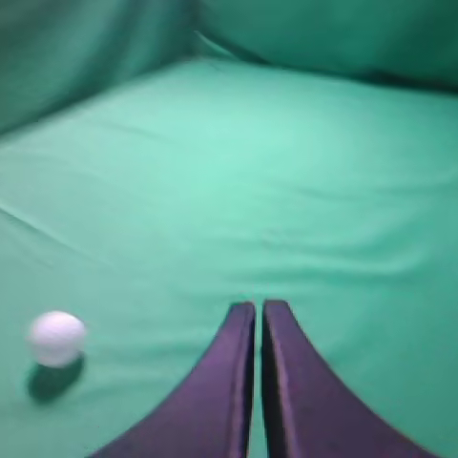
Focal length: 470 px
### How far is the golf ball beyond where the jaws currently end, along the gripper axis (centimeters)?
18.7 cm

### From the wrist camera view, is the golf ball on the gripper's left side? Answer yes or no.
Yes

